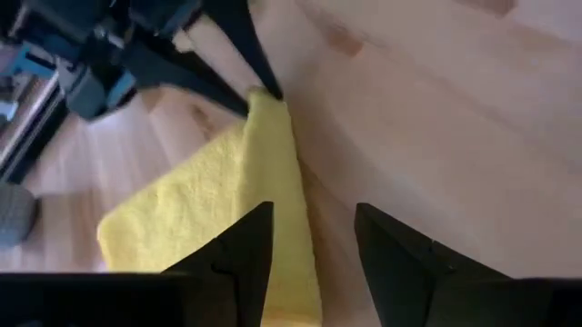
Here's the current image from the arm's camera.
which way in the cam pic up or down so the jaws face the yellow towel at (136, 232)
Answer: down
Say the depth of the yellow towel at (136, 232). Answer in inches. Number only.
Answer: 9.0
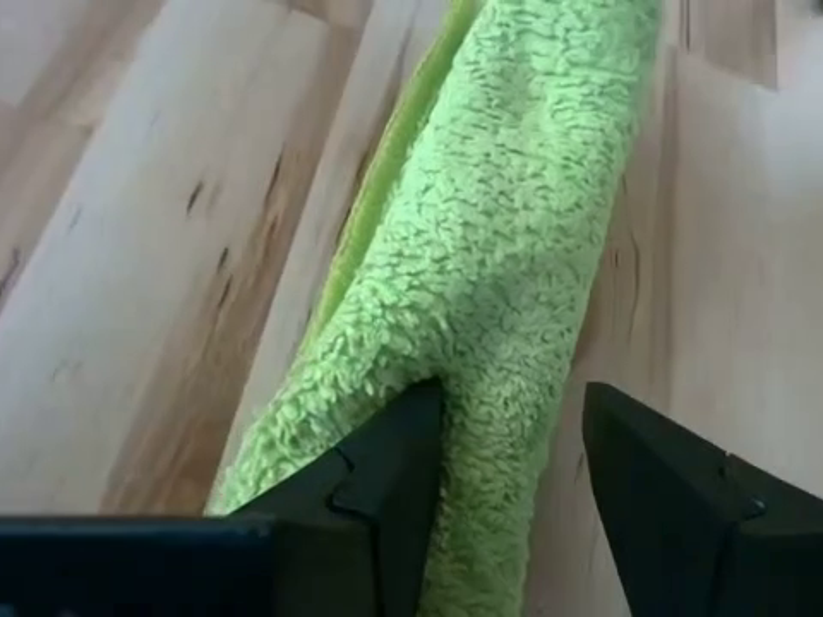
which way in the cam pic up or down so the jaws face the green towel at (463, 276)
Answer: up
Say the depth of the green towel at (463, 276). Answer in inches. Number only.
Answer: 3.9
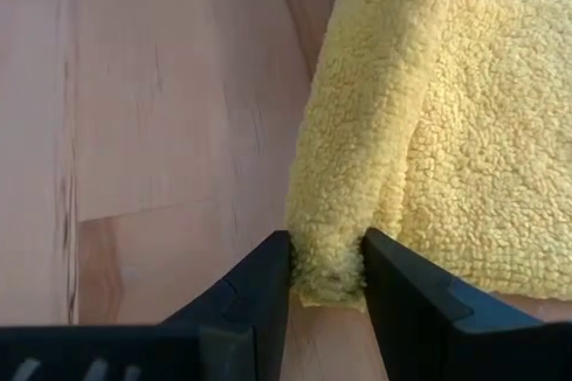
which way in the cam pic up or down so the jaws face the yellow towel at (480, 140)
Answer: up
Say the depth of the yellow towel at (480, 140). Answer in inches. Number only.
Answer: 5.0
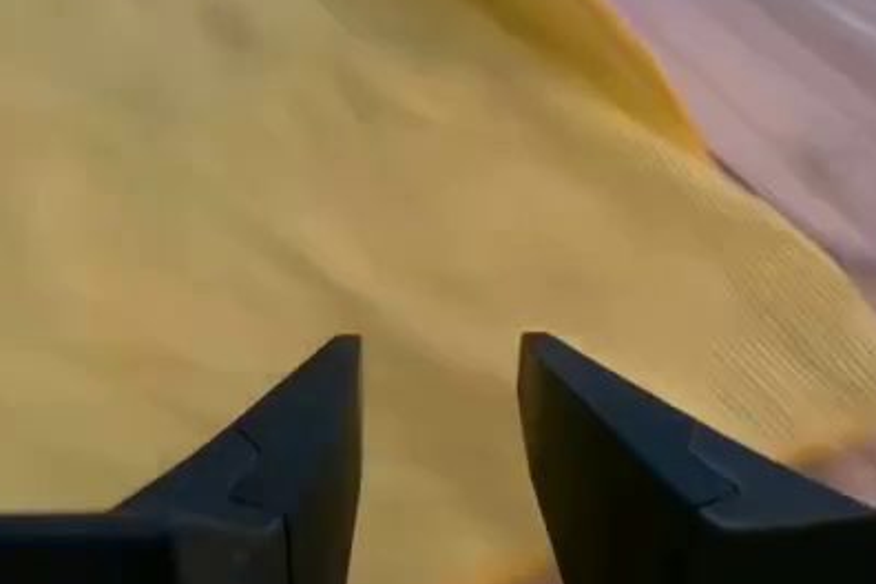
which way in the cam pic up or down so the jaws face the yellow towel at (116, 129)
Answer: up
Say the depth of the yellow towel at (116, 129). Answer in inches. Number only.
Answer: 8.0
